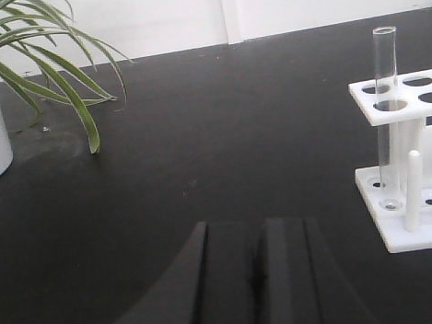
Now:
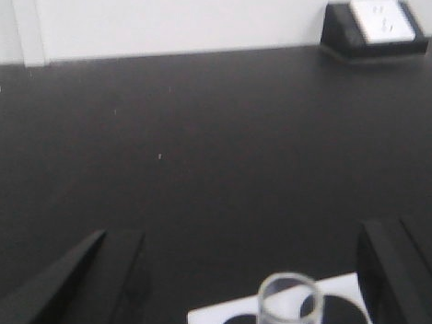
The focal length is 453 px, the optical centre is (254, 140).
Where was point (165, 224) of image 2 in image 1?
[333, 108]
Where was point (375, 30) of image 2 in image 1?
out of view
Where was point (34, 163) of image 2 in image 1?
[249, 88]
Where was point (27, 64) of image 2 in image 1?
[230, 43]
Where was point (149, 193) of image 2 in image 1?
[321, 97]
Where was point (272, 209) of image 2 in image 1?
hidden
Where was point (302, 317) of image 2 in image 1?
[395, 41]
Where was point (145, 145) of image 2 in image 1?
[315, 76]
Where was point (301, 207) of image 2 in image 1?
hidden
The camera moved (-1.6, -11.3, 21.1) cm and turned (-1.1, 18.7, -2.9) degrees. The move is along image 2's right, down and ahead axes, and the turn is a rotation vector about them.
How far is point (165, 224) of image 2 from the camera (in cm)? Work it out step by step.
Match in image 1: (333, 108)
Lens distortion: small
Without the rotation = (333, 108) rotated by (1.1, -18.7, 2.9) degrees = (186, 100)
Shift in y = 100 - 224 = -124 px
Pixels from centre = 100 - 140 = -40 px
Depth = (focal length · move down - pixels from centre · move ahead) / shift = (453 · (-11.3) - (-40) · 21.1) / (-124) = (-5118.9 - (-844)) / (-124) = -4274.9 / (-124) = 34.5 cm
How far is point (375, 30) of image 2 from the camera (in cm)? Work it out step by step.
Match in image 1: out of view, so can't triangulate
Depth ≈ 70.1 cm
